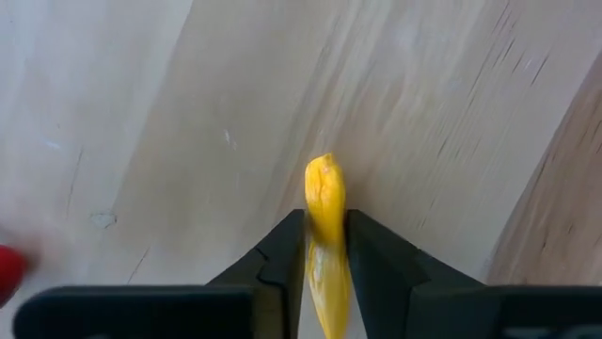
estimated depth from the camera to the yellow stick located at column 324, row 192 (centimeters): 10
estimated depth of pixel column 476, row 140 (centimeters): 11
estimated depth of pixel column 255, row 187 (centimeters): 11
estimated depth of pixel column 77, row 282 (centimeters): 11
